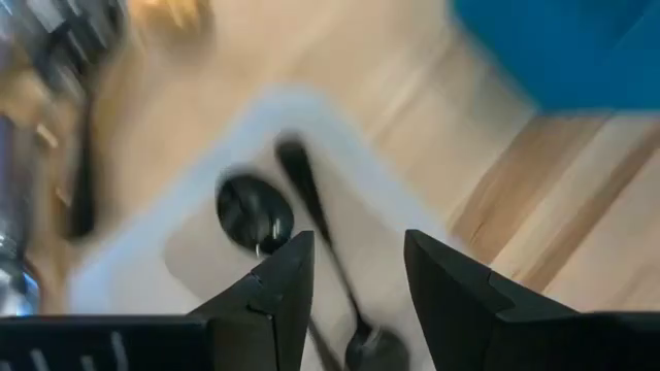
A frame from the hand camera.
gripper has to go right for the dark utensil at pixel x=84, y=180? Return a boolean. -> False
